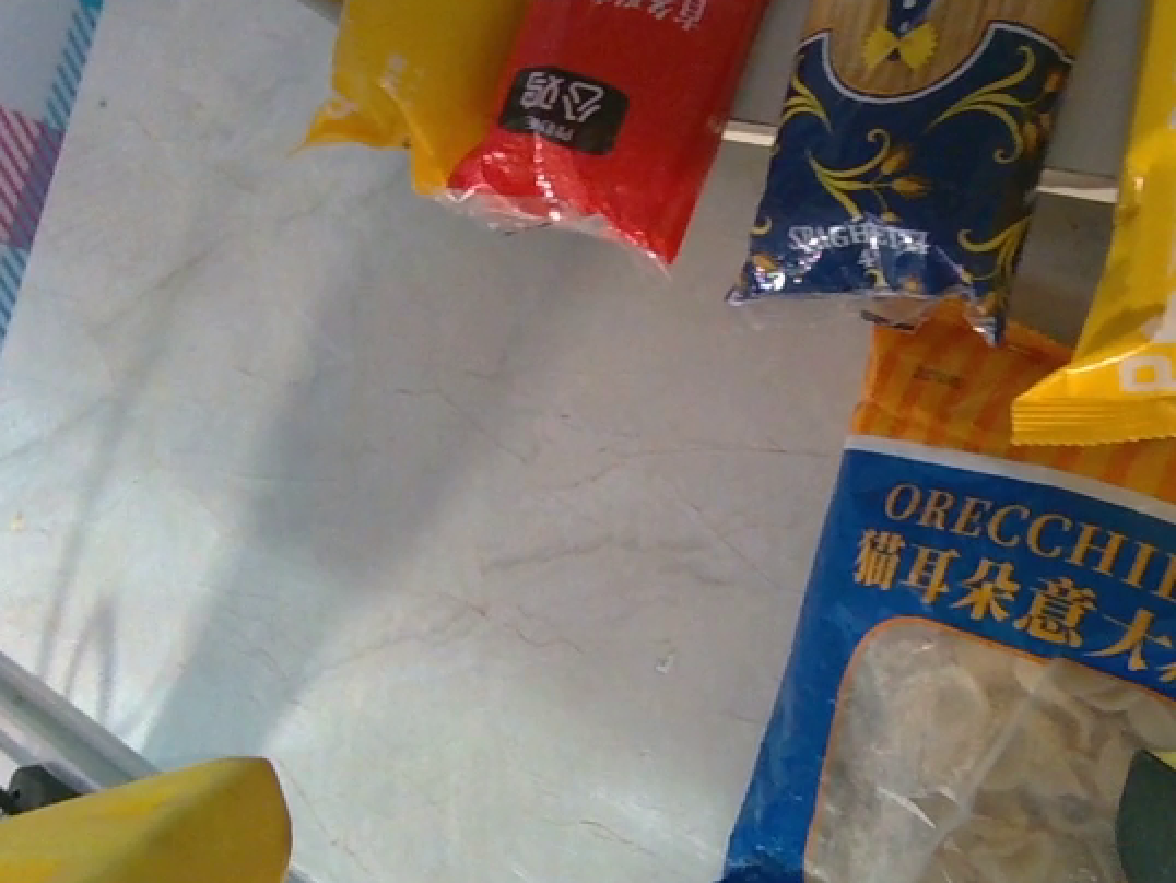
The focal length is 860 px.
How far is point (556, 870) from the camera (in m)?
0.34
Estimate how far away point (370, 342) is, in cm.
41.3
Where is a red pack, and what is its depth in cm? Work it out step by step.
Pixel: (634, 38)
Endpoints: (517, 42), (727, 116)
Apparent span = sqrt((727 - 517)^2 + (116 - 42)^2) = 223 px
Physical span: about 6.8 cm
Distance = focal length * physical span / apparent span = 860 * 6.8 / 223 = 26.2 cm
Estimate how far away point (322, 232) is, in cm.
43.6
